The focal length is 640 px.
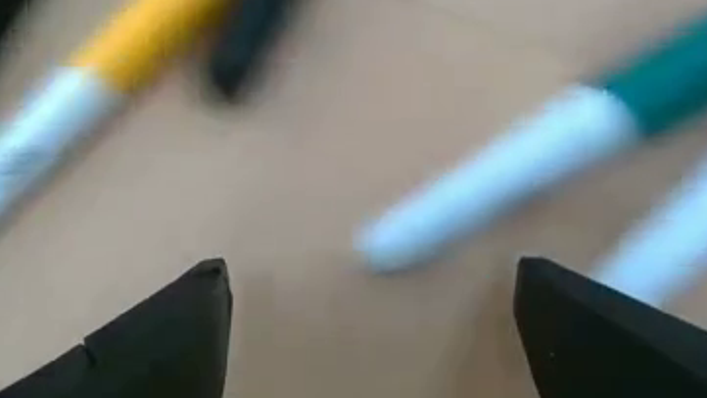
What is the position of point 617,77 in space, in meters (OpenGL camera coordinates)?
(0.049, 0.023, -0.121)

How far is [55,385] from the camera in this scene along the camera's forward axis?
0.210 ft

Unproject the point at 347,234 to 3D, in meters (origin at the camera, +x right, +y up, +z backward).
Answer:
(-0.001, -0.007, -0.126)

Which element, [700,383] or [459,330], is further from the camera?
[459,330]

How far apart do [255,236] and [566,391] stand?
0.209 feet

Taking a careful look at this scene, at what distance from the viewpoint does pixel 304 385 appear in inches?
4.77

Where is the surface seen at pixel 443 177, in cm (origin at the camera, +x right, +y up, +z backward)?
(1.7, 0.4, -12.6)

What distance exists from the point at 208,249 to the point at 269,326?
20 millimetres

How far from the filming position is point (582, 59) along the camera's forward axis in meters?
0.13

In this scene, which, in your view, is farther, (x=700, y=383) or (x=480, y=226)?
(x=480, y=226)

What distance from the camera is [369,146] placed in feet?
0.42

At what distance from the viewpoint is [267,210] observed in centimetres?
12.8

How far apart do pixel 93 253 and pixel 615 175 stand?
10.6 cm

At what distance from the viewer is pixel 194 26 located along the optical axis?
133 millimetres

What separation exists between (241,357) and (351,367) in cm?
2.1

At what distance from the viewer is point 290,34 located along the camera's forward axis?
0.14 metres

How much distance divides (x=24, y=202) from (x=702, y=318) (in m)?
0.14

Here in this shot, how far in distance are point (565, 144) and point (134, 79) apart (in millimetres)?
88

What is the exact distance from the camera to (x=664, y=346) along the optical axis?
2.95 inches

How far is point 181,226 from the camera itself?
5.07 inches
